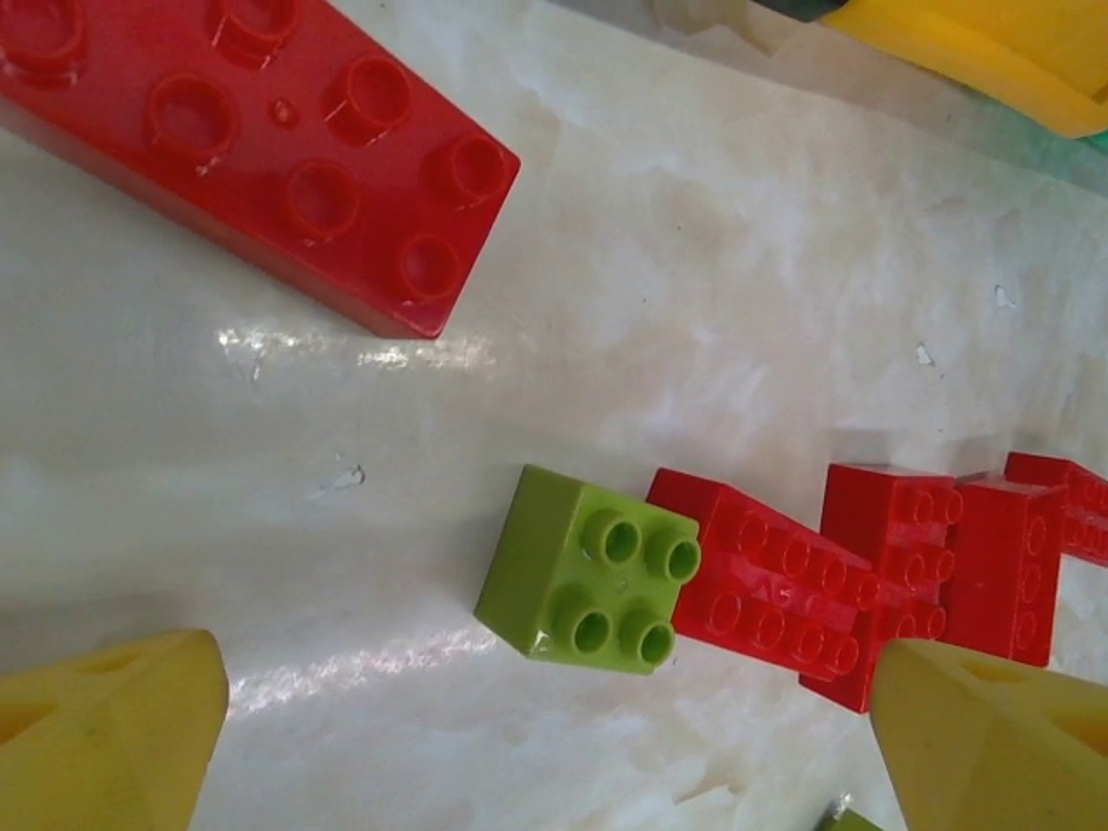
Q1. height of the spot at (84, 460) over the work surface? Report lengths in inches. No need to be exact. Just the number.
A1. 0

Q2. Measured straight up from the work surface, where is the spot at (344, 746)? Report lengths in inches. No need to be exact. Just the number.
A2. 0

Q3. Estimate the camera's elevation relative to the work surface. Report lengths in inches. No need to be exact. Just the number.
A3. 4

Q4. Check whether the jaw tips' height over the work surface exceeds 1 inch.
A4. yes

